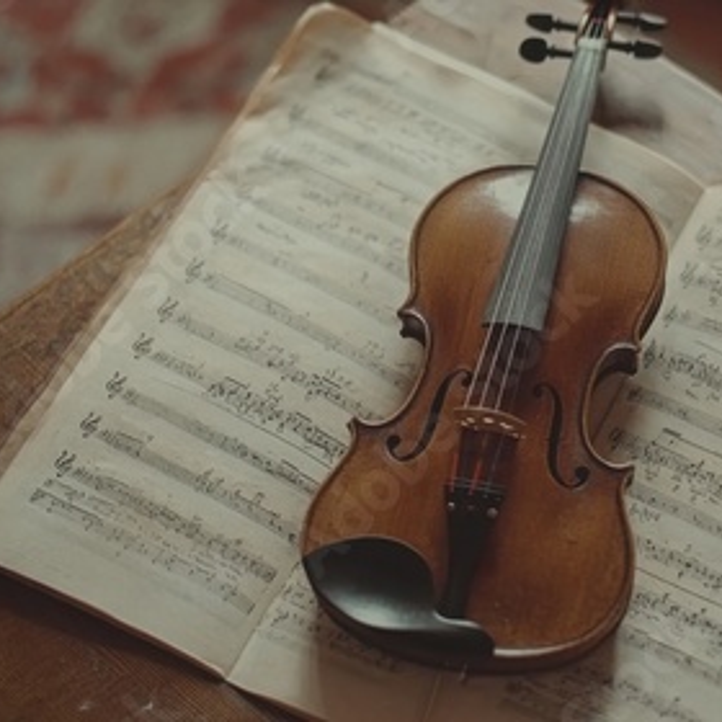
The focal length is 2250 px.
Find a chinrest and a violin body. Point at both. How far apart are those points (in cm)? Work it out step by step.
Chinrest: at (393, 602), depth: about 135.1 cm
Violin body: at (535, 426), depth: about 141.1 cm
Difference in the image plane: about 13.5 cm
Depth difference = 141.1 - 135.1 = 6.0 cm
Distance = sqrt(difference in the image plane^2 + depth difference^2) = sqrt(13.5^2 + 6.0^2) = 14.8 cm
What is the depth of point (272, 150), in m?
1.602
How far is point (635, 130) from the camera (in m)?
1.635
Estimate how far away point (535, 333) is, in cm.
143.7
